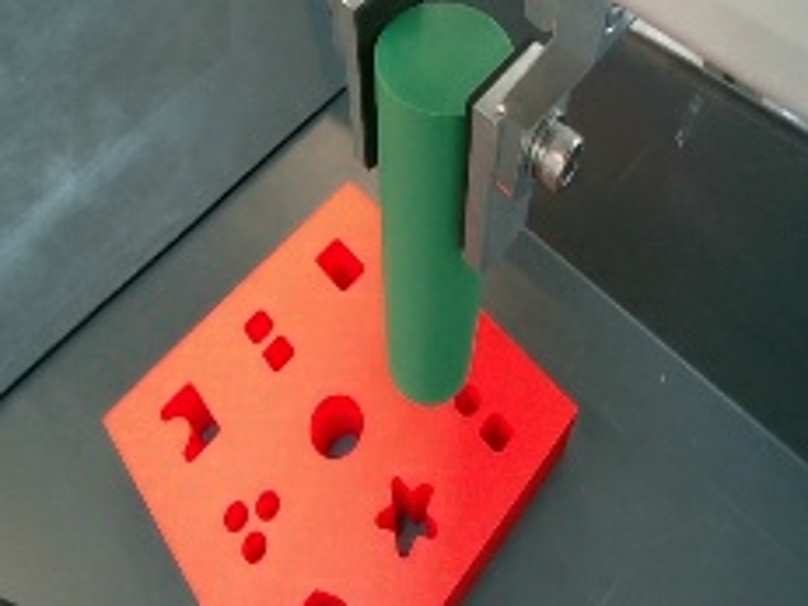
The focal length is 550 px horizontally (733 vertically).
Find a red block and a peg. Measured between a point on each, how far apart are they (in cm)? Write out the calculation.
Red block: at (218, 376), depth: about 38.0 cm
Peg: at (435, 201), depth: about 13.1 cm
Gap across the image: about 15.0 cm
Depth gap = 38.0 - 13.1 = 24.9 cm
Straight-line distance = sqrt(gap across the image^2 + depth gap^2) = sqrt(15.0^2 + 24.9^2) = 29.1 cm
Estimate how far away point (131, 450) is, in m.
0.360
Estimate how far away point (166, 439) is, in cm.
36.2
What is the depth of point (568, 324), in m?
0.438
